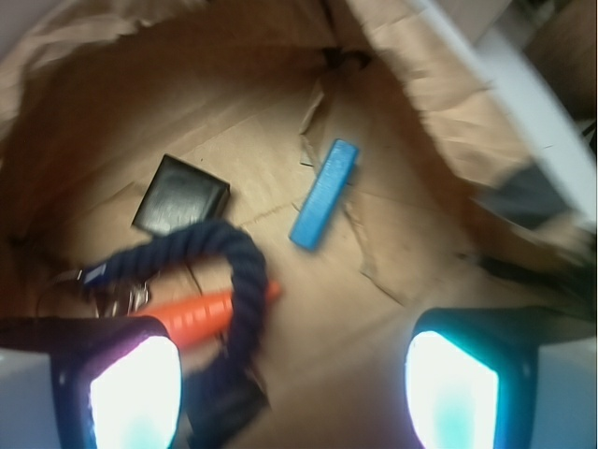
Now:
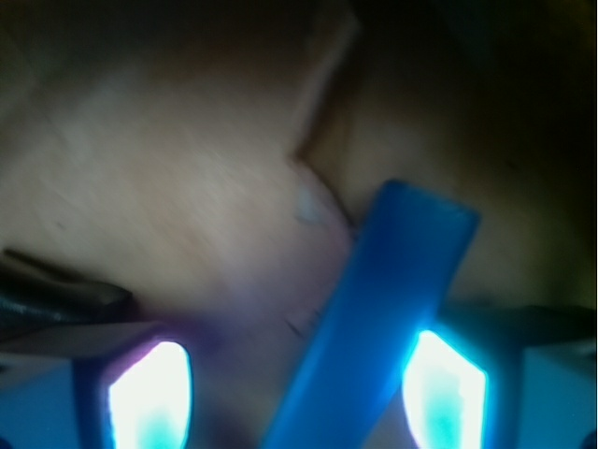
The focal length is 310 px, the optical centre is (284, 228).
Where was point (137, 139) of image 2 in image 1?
[240, 125]
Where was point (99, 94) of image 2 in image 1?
[227, 107]
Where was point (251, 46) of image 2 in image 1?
[287, 94]
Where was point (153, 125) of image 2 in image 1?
[247, 120]
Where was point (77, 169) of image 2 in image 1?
[214, 134]
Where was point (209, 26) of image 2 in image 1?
[272, 85]
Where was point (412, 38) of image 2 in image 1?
[348, 94]
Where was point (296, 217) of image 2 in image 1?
[300, 159]
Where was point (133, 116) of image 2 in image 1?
[239, 116]
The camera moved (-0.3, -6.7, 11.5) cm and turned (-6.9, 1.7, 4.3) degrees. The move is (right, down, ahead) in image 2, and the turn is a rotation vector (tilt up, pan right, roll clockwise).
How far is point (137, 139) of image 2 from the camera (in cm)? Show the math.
Same point in image 1: (240, 125)
Lens distortion: small
With the camera's turn undone = (240, 125) rotated by (6.9, -1.7, -4.3) degrees = (219, 85)
Parallax in x = 219 − 137 = 82 px
Pixels from centre = 219 − 284 = -65 px
Depth = (focal length × move right − pixels from centre × move ahead) ÷ parallax = (310 × (-0.3) − (-65) × 11.5) ÷ 82 = (-93 − (-747.5)) ÷ 82 = 654.5 ÷ 82 = 8.0 cm
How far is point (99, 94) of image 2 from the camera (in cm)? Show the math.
Same point in image 1: (227, 107)
Lens distortion: too large to triangulate
Depth ≈ 7.6 cm
